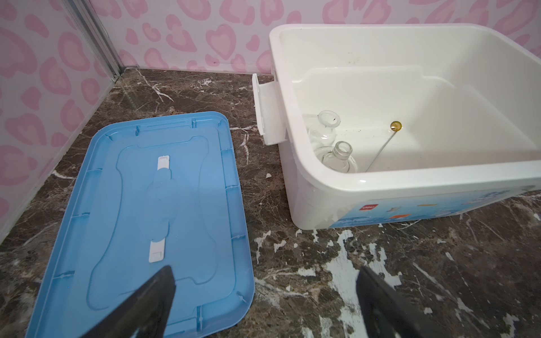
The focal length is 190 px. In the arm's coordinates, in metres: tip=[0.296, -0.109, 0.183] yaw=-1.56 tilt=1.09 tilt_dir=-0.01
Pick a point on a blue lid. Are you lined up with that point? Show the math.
Blue lid: at (139, 201)
Going straight down, the gripper lands at: (254, 299)
Gap right in the picture ~ -0.180 m
Gap up in the picture ~ 0.120 m
Picture right, in the arm's axes = (cos(yaw), sin(yaw)) = (cos(-1.56), sin(-1.56)) = (0.011, -1.000)
Picture up, in the arm's axes = (-sin(yaw), cos(yaw)) = (1.000, 0.011)
Move = gap right * picture right + gap up * picture up = -0.180 * (0.011, -1.000) + 0.120 * (1.000, 0.011) = (0.118, 0.181) m
New position = tip + move = (0.296, -0.109) + (0.118, 0.181) = (0.414, 0.072) m
Distance to move = sqrt(0.118**2 + 0.181**2) = 0.216 m
Lined up (within 0.02 m)? 0.216 >= 0.02, so no
